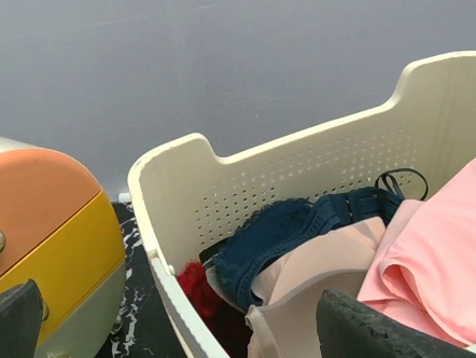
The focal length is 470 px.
Looking at this photo, what's the depth of the cream perforated basket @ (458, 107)?
451 mm
Which way is the cream perforated basket from the gripper, left or right?
Right
